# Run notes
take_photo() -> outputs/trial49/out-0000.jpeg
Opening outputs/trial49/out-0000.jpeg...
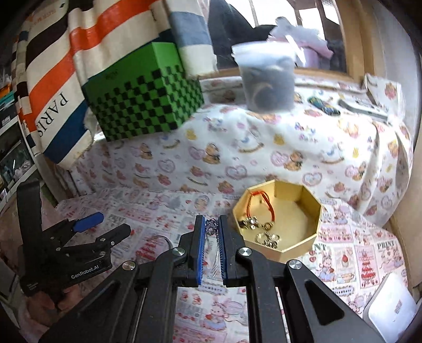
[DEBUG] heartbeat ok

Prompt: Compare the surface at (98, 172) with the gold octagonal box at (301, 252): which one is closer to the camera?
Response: the gold octagonal box at (301, 252)

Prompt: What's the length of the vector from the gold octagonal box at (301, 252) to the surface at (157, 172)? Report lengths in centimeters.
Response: 29.0 cm

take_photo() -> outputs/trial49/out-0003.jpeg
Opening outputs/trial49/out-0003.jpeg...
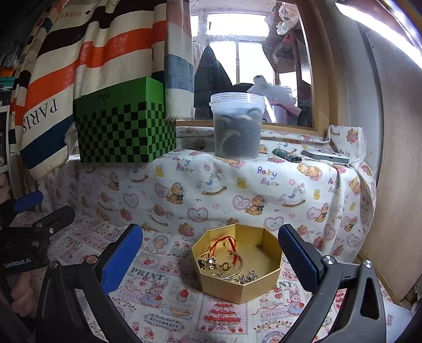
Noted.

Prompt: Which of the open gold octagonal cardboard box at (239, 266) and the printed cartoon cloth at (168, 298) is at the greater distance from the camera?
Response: the open gold octagonal cardboard box

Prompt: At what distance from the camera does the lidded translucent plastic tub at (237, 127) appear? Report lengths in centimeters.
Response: 23.5 cm

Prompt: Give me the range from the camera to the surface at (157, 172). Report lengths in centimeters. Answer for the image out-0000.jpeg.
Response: 32.0 cm

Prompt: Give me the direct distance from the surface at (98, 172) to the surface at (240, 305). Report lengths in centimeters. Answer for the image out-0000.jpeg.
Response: 46.3 cm

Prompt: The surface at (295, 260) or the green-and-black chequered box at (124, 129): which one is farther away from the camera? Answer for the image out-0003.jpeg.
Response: the green-and-black chequered box at (124, 129)

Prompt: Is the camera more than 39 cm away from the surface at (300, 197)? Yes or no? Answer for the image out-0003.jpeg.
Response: no

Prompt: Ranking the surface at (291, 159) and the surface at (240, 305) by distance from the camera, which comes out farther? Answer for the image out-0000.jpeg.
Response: the surface at (291, 159)

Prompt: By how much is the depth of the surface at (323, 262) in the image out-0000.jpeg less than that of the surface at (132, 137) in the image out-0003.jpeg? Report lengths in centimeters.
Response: 7.2 cm

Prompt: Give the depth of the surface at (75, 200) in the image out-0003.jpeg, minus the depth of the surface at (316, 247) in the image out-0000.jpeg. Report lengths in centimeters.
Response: 14.0 cm

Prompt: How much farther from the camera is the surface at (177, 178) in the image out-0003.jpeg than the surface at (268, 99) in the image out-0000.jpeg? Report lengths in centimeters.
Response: 5.3 cm

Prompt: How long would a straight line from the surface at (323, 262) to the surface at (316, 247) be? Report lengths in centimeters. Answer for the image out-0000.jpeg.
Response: 2.5 cm

